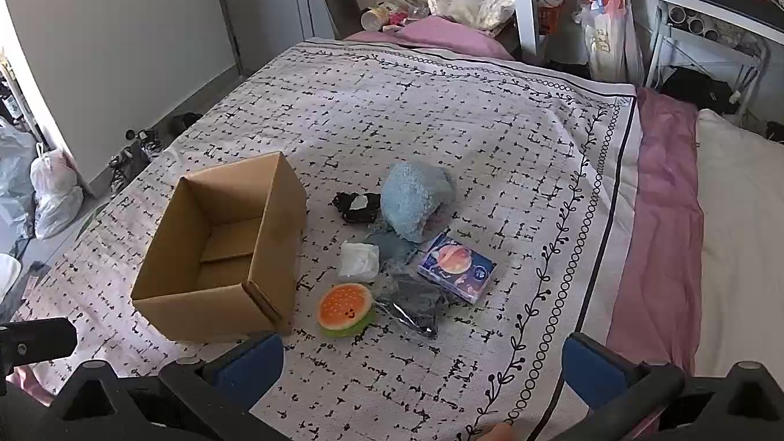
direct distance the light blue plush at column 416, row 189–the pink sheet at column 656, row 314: 11 inches
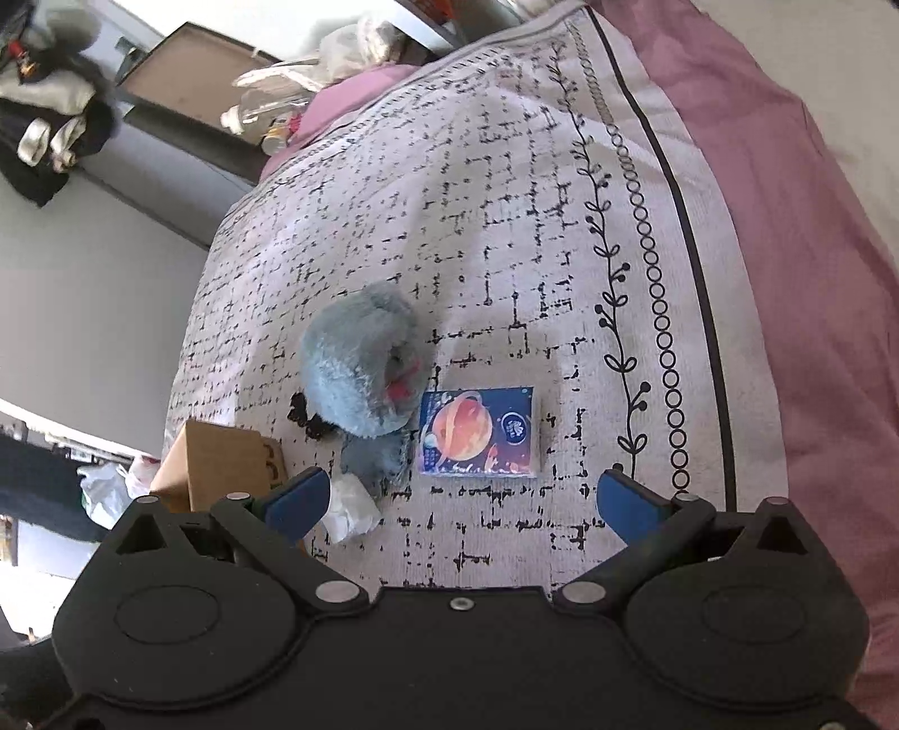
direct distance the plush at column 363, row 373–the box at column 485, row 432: 3 inches
